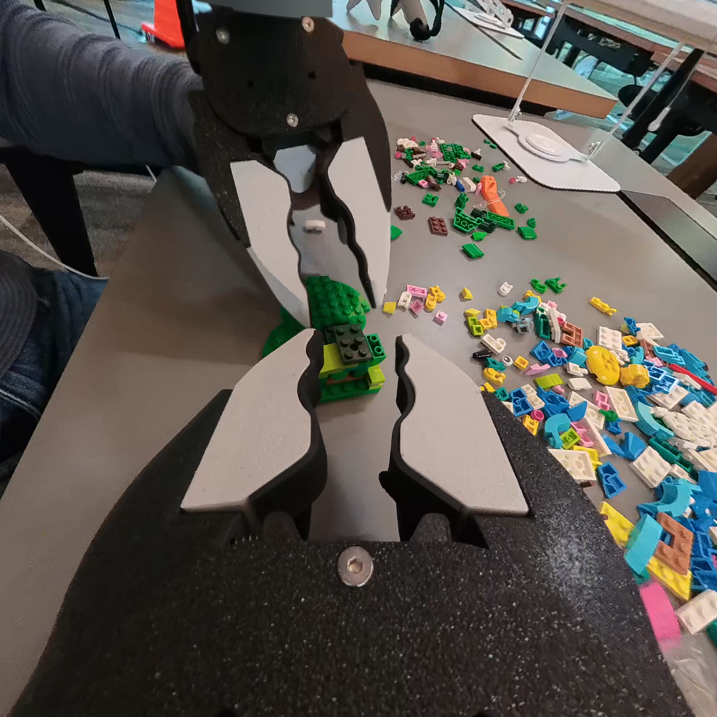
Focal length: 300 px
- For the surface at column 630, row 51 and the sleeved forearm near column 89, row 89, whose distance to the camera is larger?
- the surface at column 630, row 51
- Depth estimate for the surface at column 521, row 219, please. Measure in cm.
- 34.6 centimetres
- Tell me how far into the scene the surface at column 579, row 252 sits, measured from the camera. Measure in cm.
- 32.9 centimetres
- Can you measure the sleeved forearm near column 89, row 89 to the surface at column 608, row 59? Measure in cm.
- 268.3 centimetres
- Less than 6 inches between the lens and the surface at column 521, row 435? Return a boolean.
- true
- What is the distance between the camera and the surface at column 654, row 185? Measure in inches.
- 19.7 inches
